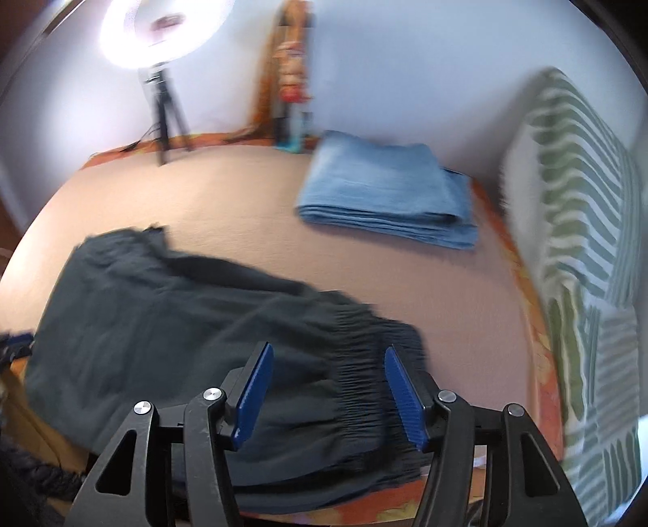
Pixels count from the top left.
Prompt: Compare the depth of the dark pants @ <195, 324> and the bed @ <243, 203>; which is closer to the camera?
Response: dark pants

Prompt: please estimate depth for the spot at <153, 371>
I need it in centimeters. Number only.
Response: 15.6

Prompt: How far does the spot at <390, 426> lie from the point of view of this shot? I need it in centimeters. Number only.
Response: 15.7

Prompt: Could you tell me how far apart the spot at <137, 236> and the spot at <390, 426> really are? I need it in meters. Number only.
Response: 0.328

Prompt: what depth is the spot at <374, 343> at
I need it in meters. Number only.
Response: 0.191

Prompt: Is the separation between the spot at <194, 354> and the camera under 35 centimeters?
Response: yes

